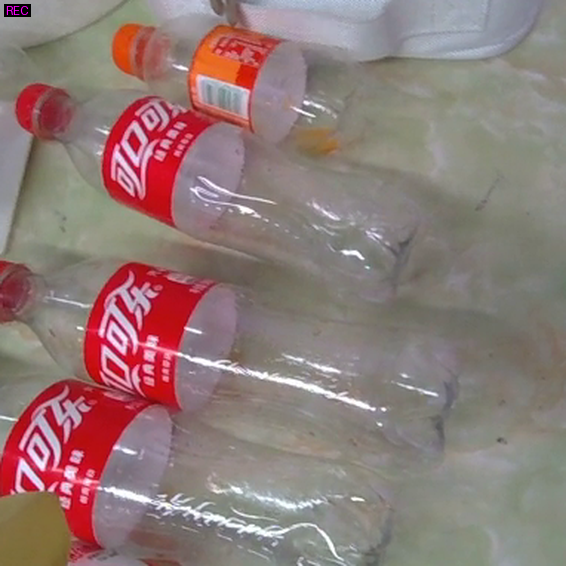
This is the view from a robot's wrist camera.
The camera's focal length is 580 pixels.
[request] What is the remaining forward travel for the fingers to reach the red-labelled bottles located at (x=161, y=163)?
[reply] around 21.0 cm
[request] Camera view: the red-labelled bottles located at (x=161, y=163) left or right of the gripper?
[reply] left
